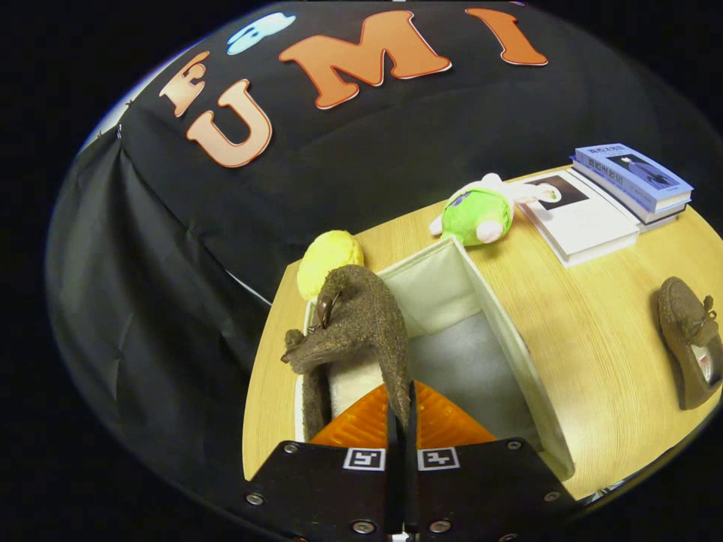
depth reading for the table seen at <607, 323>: 19.5 cm
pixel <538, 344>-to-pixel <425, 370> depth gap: 6.9 cm
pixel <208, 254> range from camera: 92.0 cm
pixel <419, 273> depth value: 26.7 cm
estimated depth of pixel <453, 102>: 45.1 cm
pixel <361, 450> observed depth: 6.5 cm
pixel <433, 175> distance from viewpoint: 62.5 cm
